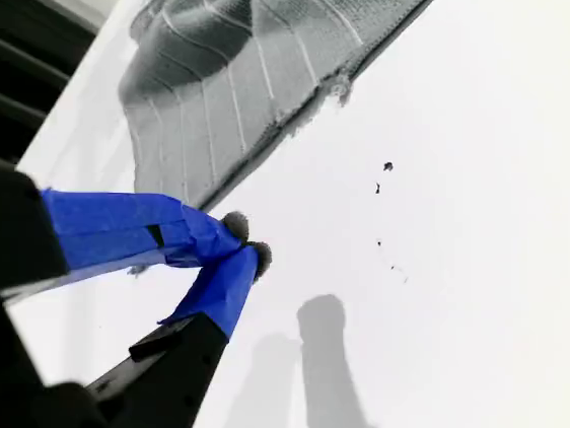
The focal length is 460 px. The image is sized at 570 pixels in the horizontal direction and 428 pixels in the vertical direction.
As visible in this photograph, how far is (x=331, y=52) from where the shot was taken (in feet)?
0.637

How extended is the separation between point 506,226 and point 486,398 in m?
0.043

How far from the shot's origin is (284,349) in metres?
0.162

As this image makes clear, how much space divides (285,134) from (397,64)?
6.1cm

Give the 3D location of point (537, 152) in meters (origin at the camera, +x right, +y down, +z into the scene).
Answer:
(0.066, -0.016, 0.120)

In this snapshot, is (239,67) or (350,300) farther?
(239,67)

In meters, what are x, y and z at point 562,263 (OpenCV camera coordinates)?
(0.064, 0.011, 0.106)

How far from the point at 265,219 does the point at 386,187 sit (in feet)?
0.207

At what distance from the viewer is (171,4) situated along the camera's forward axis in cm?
28.2

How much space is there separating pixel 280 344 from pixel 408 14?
0.134 m

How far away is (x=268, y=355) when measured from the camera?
167 mm

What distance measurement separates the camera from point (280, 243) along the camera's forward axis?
0.185 metres

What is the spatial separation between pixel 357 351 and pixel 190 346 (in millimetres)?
63

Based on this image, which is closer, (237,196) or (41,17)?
(237,196)

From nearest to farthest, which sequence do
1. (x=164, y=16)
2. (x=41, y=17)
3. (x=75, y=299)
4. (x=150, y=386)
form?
(x=150, y=386) < (x=164, y=16) < (x=75, y=299) < (x=41, y=17)

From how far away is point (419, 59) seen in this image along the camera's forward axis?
0.164m

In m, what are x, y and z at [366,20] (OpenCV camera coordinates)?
(0.033, -0.079, 0.186)

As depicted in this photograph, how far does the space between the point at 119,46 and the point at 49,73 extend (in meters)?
1.253

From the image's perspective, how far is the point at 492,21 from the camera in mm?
146

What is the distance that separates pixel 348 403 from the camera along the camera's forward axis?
135 mm

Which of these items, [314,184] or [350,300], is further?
[314,184]

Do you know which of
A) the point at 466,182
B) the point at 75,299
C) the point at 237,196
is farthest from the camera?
the point at 75,299

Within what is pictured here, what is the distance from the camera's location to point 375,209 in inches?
6.07
